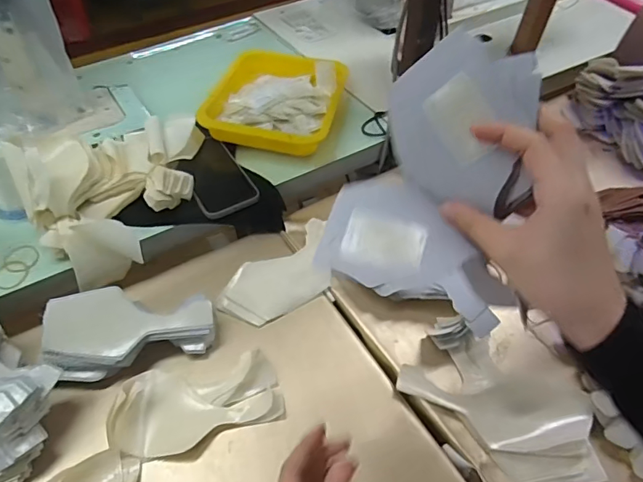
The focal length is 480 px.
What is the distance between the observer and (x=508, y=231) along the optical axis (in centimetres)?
31.7

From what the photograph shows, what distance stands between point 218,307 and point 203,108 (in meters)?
0.307

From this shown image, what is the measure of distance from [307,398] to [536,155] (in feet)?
1.114

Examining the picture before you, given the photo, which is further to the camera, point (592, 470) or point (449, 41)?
point (592, 470)

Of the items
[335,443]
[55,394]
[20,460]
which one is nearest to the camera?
[335,443]

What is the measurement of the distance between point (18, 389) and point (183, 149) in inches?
14.30

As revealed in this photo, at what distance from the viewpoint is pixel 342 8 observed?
1053mm

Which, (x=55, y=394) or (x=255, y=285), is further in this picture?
(x=255, y=285)

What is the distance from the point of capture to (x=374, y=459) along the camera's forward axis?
475 mm

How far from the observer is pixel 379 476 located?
0.464 metres

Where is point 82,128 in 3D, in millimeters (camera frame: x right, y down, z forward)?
(-379, -177, 737)

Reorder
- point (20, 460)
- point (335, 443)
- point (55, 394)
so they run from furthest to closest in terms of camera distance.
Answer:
point (55, 394), point (20, 460), point (335, 443)

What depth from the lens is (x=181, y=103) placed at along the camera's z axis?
3.047ft

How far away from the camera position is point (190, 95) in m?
0.936

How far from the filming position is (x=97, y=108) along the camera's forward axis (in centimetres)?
76.2

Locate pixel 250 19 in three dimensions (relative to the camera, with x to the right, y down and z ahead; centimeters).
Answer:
(-15.4, -47.3, 102.3)

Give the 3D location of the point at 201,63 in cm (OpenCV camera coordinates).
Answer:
(-24.1, -35.4, 94.6)

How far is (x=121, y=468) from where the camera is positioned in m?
0.452

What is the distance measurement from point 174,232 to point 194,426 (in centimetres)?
25.1

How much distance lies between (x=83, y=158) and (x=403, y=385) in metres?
0.495

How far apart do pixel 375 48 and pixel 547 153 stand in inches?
29.15

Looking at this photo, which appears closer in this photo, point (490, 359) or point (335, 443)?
point (335, 443)

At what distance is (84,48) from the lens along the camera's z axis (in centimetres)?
220.4
